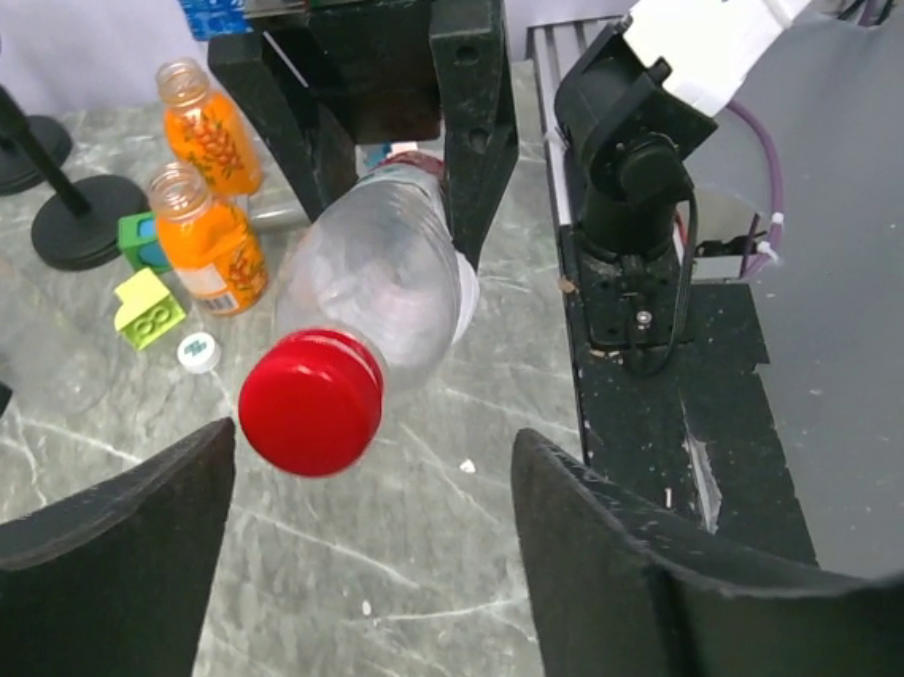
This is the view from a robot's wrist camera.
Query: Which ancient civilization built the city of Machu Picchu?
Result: The Inca
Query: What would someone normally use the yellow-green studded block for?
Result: It is a toy block used for building things by snapping pieces together.
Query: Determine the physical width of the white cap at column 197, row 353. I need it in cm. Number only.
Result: 3
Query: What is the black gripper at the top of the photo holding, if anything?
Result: A clear bottle with a red cap
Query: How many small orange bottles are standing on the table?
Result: Two
